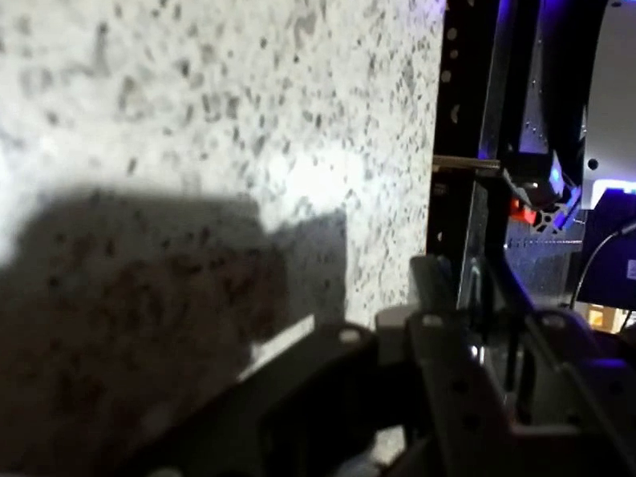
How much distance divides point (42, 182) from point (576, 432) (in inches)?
3.56

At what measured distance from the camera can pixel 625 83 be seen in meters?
0.409

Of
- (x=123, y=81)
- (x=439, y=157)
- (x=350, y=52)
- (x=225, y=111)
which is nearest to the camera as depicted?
(x=123, y=81)

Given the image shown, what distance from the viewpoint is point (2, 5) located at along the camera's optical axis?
0.079m

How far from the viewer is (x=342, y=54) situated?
0.520ft

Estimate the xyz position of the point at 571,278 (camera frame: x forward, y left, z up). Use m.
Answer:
(0.774, -0.340, -0.054)

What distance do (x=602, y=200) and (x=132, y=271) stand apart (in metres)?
0.801

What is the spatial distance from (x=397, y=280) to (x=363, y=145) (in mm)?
63

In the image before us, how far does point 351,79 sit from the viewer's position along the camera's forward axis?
0.165m

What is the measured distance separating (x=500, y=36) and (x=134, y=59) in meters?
0.277

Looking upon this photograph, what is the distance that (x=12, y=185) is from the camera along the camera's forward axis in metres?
0.084

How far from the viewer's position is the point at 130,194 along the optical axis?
10.2 centimetres

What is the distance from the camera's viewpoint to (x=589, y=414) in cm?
9.0

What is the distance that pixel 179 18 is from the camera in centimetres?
10.5

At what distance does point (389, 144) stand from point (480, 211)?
0.168 meters

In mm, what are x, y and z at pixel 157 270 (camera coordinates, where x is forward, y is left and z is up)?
(110, 29, -6)

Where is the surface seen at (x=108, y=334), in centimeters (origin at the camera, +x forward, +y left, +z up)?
(10.3, 3.6, -1.6)

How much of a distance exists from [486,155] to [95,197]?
11.04 inches

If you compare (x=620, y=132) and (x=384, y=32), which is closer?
(x=384, y=32)

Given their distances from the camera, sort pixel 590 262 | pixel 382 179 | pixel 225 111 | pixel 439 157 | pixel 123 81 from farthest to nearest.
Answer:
1. pixel 590 262
2. pixel 439 157
3. pixel 382 179
4. pixel 225 111
5. pixel 123 81

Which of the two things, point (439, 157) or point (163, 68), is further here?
point (439, 157)

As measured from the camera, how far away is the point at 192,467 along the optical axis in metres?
0.088

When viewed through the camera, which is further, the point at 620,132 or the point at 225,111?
the point at 620,132
